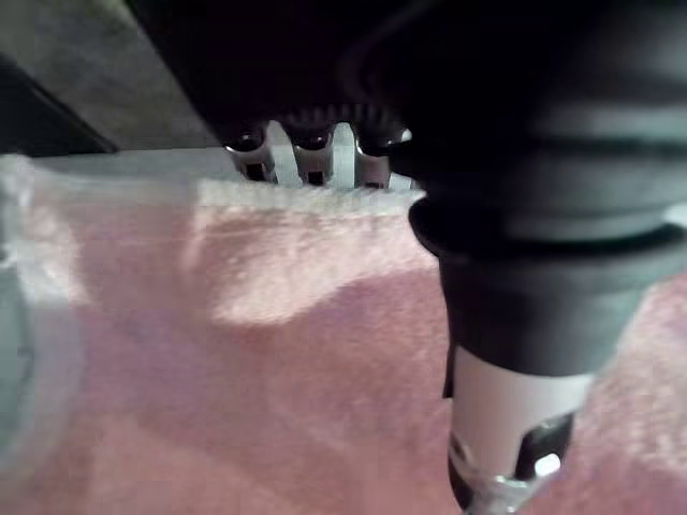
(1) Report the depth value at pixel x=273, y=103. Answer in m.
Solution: 0.079m
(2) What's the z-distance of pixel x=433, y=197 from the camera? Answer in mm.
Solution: 67mm
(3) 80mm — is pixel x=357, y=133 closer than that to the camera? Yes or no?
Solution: No
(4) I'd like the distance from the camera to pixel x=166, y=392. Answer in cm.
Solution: 14.5cm
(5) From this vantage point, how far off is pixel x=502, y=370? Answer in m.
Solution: 0.072m
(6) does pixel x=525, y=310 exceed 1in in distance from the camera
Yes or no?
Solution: Yes
